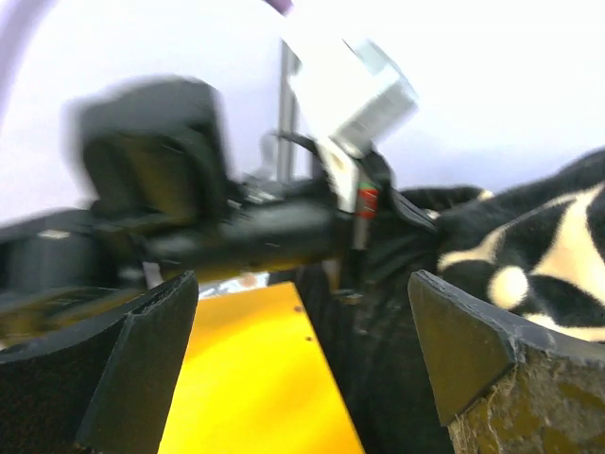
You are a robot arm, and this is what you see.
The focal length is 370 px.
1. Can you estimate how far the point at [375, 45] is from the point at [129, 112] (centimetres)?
About 11.5 cm apart.
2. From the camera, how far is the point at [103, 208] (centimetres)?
It's about 17.7 cm away.
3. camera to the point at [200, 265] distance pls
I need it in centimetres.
Somewhere near 21.0 cm.
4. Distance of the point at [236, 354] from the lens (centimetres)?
Its depth is about 30.7 cm.
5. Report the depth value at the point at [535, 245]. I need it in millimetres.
Depth: 212 mm.
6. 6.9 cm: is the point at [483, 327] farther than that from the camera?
yes
